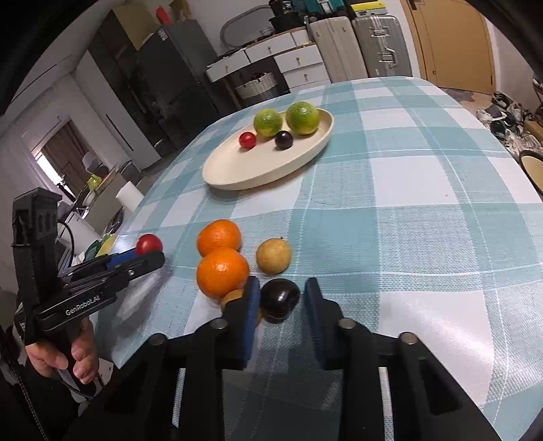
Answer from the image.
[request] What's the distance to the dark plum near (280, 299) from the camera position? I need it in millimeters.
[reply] The dark plum near (280, 299) sits about 132 millimeters away.
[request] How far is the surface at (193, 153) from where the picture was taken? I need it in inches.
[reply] Close to 20 inches.
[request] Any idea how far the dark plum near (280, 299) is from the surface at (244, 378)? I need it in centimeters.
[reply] 7 centimeters
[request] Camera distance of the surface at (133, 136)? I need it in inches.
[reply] Approximately 94 inches.
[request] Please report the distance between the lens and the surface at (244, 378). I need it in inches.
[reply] 5 inches from the camera.
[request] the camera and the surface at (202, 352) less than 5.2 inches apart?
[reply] yep
